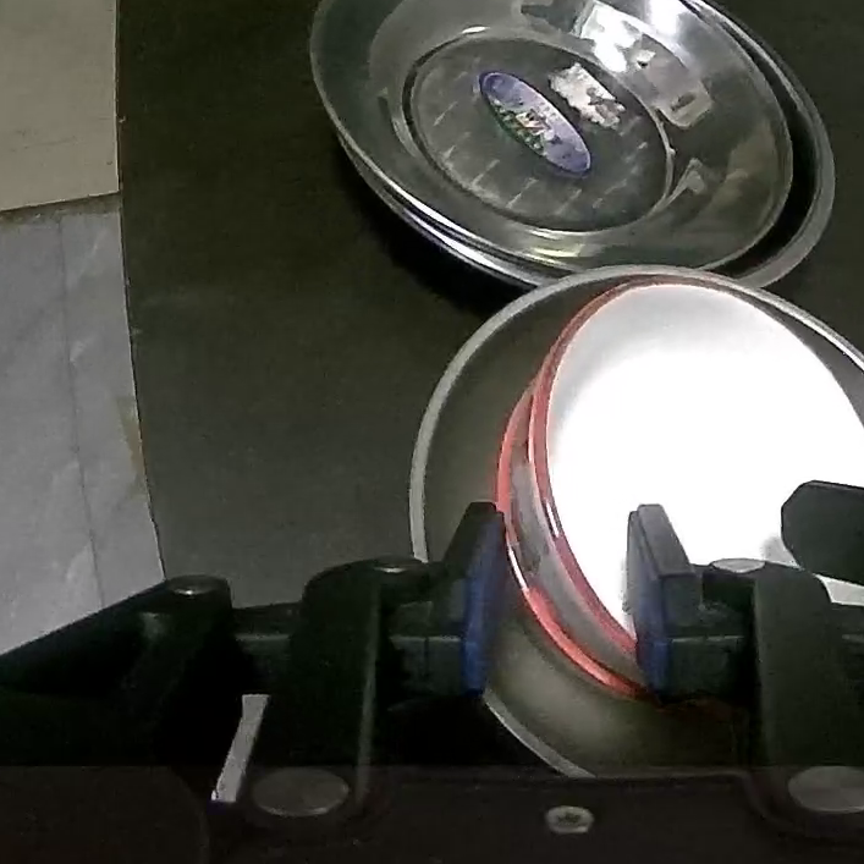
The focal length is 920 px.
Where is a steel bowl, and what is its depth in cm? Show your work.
Pixel: (541, 103)
Opposite edges: (313, 26), (790, 200)
Apparent size = √((790 - 313)² + (200 - 26)²) = 508 px
Physical size ≈ 15.6 cm
Distance from the camera = focal length × physical size / apparent size = 920 × 15.6 / 508 = 28.3 cm
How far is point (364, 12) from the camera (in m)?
0.275
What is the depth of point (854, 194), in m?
0.342
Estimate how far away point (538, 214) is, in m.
0.275
